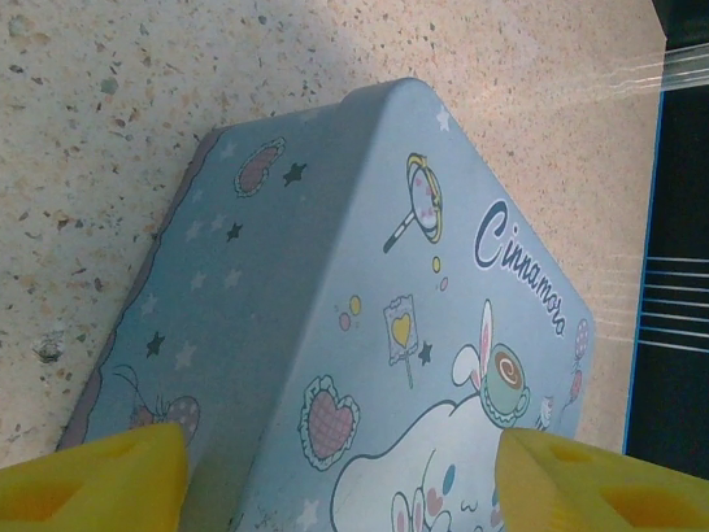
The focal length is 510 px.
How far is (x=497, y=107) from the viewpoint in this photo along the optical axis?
1.019 feet

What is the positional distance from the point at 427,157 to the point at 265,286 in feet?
0.155

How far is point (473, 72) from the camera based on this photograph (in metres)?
0.285

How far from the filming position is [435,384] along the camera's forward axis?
4.91 inches

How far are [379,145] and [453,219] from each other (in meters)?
0.031

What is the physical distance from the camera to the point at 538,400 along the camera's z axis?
16.9 centimetres

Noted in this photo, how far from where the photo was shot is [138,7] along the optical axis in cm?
13.9

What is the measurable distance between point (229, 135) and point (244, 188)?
2.8cm

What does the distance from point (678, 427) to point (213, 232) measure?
69.2 cm

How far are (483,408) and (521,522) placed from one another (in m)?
0.060

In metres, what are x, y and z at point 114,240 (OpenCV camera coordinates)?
(-0.067, -0.007, 0.139)

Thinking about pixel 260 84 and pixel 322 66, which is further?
pixel 322 66

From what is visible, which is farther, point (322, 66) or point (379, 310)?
point (322, 66)

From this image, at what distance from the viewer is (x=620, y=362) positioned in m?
0.571

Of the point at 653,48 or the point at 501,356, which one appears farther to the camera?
the point at 653,48

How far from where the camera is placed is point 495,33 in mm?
302

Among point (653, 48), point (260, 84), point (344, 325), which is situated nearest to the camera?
point (344, 325)

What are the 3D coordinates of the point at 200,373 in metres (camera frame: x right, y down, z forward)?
(-0.033, 0.023, 0.107)

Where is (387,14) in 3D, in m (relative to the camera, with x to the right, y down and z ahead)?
(0.015, -0.112, 0.224)

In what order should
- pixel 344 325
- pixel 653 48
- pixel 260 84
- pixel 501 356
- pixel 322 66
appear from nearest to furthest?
pixel 344 325 < pixel 501 356 < pixel 260 84 < pixel 322 66 < pixel 653 48

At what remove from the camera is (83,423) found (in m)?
0.127

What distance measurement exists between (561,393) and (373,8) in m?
0.173

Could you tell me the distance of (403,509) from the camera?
11.7 cm
